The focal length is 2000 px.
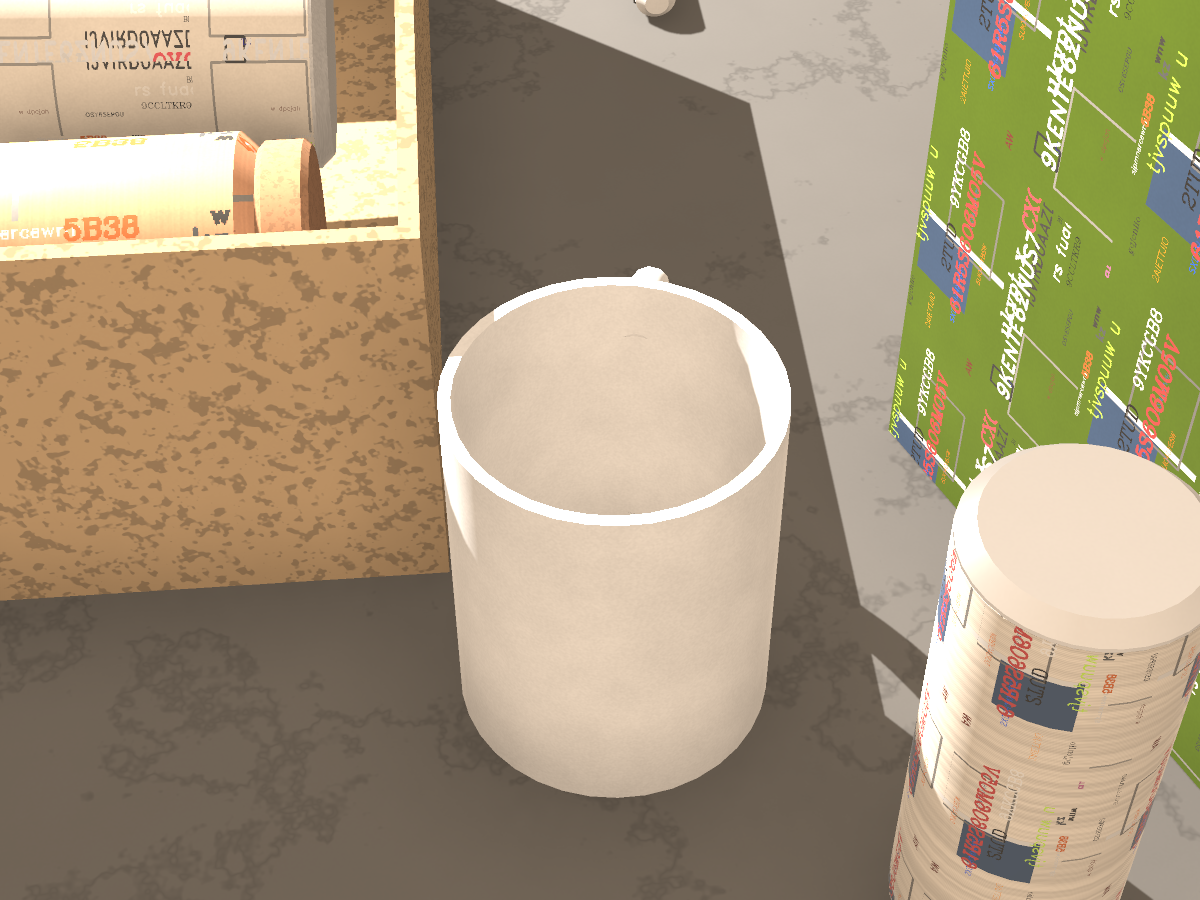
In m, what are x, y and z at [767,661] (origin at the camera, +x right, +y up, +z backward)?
(0.043, -0.054, -0.514)

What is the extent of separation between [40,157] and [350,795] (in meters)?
0.20

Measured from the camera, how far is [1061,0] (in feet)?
1.45

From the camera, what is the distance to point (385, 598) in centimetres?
54.6

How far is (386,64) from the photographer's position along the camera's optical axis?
71.4cm

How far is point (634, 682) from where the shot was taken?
468mm

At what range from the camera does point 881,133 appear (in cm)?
69.0

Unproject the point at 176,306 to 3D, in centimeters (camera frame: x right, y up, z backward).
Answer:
(-10.1, 3.4, -47.5)

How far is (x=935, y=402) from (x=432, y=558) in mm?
146

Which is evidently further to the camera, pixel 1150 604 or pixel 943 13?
pixel 943 13

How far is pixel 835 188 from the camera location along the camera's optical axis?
0.67 metres

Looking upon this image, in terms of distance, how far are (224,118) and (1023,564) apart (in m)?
0.30

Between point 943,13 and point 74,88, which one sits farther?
point 943,13

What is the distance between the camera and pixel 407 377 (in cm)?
49.8

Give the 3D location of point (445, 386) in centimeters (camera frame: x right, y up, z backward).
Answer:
(-3.5, 1.5, -45.7)

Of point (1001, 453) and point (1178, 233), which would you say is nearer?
point (1178, 233)

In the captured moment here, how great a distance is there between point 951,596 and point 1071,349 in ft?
0.38

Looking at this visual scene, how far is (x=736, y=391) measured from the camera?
19.14 inches

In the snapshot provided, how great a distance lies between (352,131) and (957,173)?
0.26m

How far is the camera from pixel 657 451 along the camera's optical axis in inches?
20.49

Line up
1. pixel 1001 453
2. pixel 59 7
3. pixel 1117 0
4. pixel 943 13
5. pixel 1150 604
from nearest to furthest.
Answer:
pixel 1150 604 → pixel 1117 0 → pixel 1001 453 → pixel 59 7 → pixel 943 13

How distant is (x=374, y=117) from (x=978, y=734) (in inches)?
14.62

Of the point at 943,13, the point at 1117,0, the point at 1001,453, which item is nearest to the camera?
the point at 1117,0
